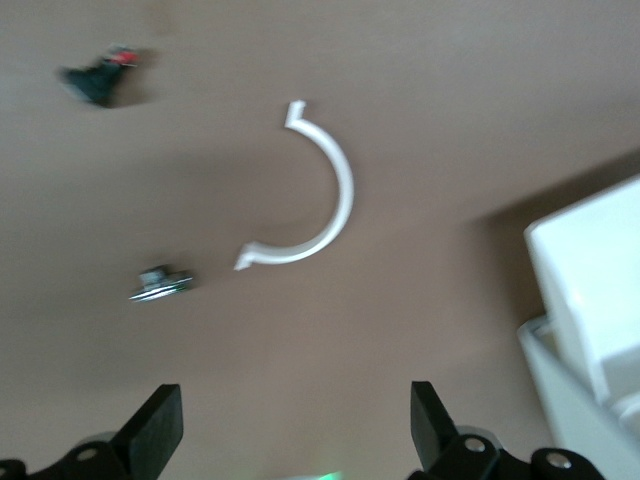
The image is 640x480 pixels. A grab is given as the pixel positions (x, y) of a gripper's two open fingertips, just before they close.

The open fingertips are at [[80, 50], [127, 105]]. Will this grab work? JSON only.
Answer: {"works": true}

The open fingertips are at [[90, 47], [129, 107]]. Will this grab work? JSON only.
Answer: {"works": true}

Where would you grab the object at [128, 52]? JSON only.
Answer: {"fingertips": [[94, 51], [128, 101]]}

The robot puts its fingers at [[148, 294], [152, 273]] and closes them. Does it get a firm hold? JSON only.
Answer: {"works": false, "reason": "too_narrow"}

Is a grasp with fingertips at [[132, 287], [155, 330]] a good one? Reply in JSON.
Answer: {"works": false, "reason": "slips"}

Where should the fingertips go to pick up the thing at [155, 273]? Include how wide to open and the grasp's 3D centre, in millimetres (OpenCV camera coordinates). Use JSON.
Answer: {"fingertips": [[144, 259], [167, 304]], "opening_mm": 64, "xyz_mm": [-200, 46, 462]}

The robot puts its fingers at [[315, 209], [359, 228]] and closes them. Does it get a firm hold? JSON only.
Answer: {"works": true}

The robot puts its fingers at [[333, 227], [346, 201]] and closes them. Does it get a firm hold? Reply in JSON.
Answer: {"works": false, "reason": "too_narrow"}

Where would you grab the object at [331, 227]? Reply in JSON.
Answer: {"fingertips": [[326, 209], [353, 219]]}

